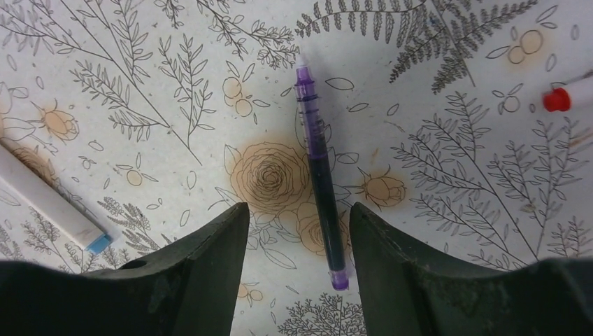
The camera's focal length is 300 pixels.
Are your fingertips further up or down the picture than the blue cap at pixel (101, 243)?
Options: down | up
up
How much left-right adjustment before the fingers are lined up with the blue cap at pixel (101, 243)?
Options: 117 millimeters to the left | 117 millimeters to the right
117 millimeters to the left
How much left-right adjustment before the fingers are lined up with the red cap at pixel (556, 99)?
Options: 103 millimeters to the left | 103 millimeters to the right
103 millimeters to the right
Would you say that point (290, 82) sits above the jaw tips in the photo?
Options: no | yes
yes
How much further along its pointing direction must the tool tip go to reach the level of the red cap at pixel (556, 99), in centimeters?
1.6 centimeters
